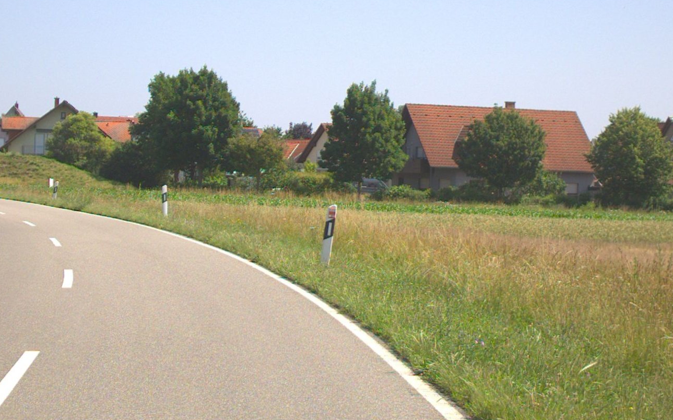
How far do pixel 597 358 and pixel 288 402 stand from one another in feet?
10.9

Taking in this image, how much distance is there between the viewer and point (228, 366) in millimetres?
13857

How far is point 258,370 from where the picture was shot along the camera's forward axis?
13542 mm

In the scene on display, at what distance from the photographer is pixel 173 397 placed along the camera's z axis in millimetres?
11883

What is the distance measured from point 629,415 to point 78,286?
1363 cm

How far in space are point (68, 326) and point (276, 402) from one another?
5.66 meters

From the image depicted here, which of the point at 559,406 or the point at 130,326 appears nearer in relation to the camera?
the point at 559,406

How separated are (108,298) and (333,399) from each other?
9.30 metres

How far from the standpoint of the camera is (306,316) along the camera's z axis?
18.3 metres

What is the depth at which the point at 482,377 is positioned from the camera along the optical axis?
11.6 metres

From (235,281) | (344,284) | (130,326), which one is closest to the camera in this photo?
(130,326)

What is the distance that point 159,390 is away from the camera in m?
12.3

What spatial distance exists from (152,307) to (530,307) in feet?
13.2

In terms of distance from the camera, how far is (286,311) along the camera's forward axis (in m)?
19.0

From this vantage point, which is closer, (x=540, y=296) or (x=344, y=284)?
(x=540, y=296)

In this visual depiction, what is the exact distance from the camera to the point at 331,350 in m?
15.0

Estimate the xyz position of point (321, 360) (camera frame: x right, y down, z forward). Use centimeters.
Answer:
(-12, 119, 1425)

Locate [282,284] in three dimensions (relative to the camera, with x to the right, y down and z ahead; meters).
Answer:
(-0.70, 0.95, 22.99)

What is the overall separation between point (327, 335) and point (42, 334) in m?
2.60

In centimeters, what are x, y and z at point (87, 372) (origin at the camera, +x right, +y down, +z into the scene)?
(-186, 121, 1334)

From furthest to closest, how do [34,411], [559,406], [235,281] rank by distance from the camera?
1. [235,281]
2. [34,411]
3. [559,406]

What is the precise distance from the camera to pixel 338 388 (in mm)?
12393

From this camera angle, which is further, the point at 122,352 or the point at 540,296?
the point at 540,296
